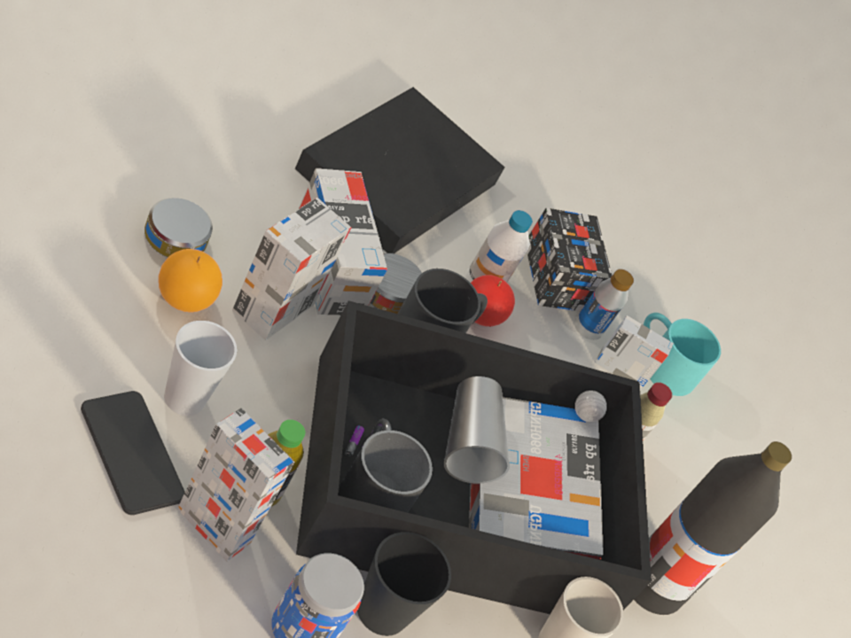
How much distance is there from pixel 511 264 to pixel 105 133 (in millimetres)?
586

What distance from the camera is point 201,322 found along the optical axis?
1.79 m

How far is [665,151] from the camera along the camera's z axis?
2499 millimetres

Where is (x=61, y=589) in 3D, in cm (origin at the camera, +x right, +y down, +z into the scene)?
(-39.3, 29.3, 164.1)

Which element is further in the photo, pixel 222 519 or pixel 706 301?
pixel 706 301

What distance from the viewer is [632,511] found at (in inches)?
73.10

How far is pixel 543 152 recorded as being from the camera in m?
2.38

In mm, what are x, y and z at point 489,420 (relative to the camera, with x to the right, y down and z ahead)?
(77, 122, 1827)

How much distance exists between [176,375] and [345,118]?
634 millimetres

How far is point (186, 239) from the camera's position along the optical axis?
196.4cm

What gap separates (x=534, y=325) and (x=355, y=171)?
1.098 ft

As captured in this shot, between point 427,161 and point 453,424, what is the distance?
0.52m

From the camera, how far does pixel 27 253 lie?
74.95 inches

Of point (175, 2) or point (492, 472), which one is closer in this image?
point (492, 472)

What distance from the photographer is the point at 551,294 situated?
215.2 centimetres

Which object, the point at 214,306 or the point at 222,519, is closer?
the point at 222,519

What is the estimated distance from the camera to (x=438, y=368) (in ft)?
6.42
